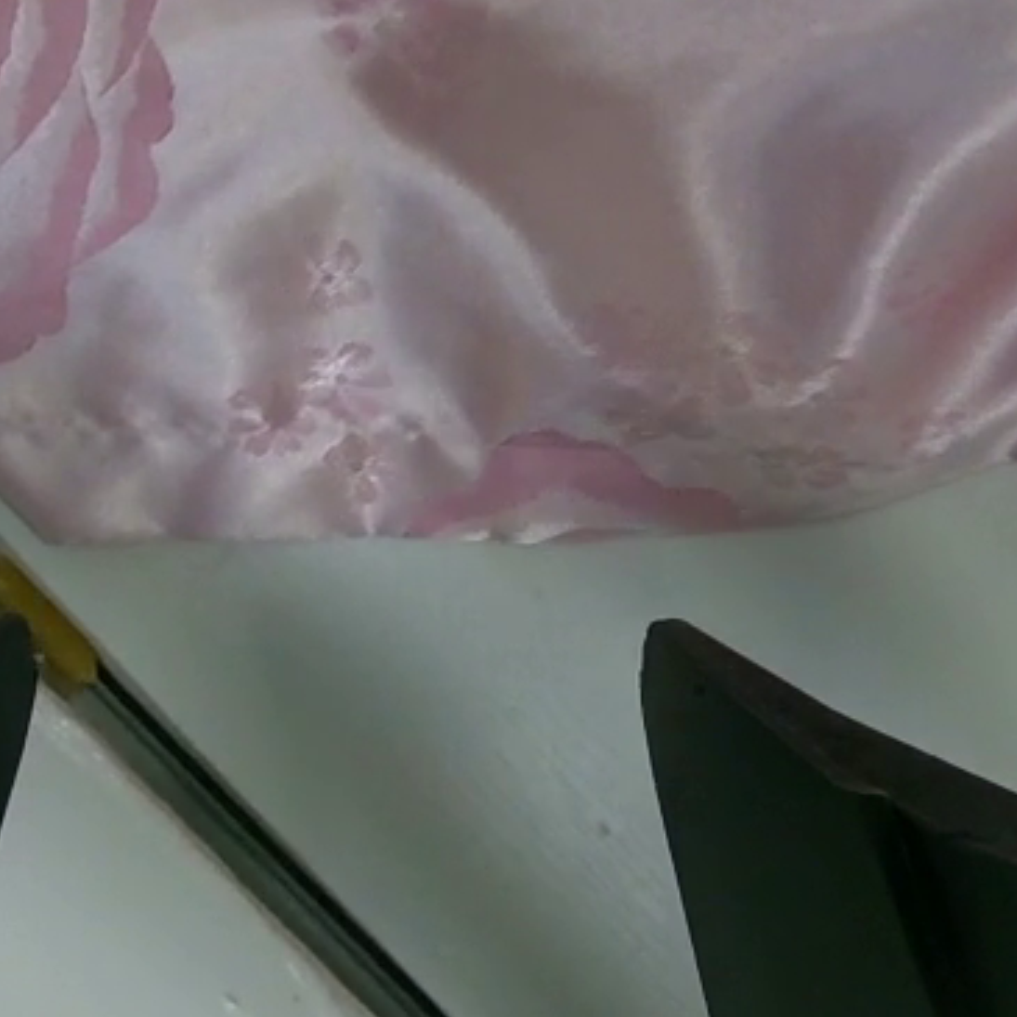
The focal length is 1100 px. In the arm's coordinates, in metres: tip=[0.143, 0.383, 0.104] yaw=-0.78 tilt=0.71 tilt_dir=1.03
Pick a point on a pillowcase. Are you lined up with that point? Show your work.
Pillowcase: at (575, 121)
Spot straight below the gripper: (433, 520)
Error right in the image ≈ 0.028 m
Error up in the image ≈ 0.080 m
Image right, in the arm's axes = (cos(yaw), sin(yaw)) = (cos(-0.78), sin(-0.78)) = (0.711, -0.703)
Image up, in the arm's axes = (-sin(yaw), cos(yaw)) = (0.703, 0.711)
Move = error right · image right + error up · image up = 0.028 · (0.711, -0.703) + 0.080 · (0.703, 0.711) = (0.076, 0.037) m
Target = tip + move = (0.143, 0.383) + (0.076, 0.037) = (0.219, 0.420) m
Distance to move = √(0.076² + 0.037²) = 0.085 m
Lined up (within 0.02 m)? 0.085 ≥ 0.02, so no
